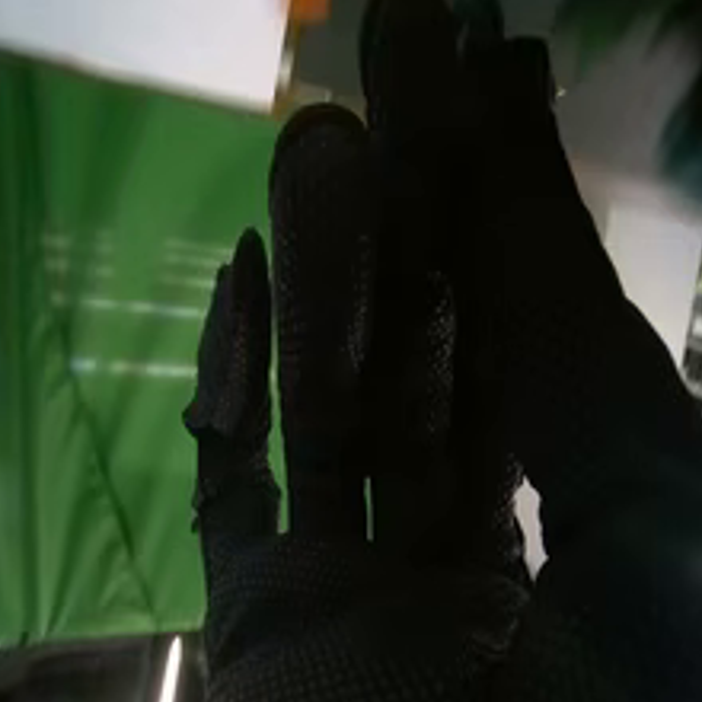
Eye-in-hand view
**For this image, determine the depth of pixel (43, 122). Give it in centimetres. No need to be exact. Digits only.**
100

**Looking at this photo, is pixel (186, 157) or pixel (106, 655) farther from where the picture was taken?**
pixel (106, 655)

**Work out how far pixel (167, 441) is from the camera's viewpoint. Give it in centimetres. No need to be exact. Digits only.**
124

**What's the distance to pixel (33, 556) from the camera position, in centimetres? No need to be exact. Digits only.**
114

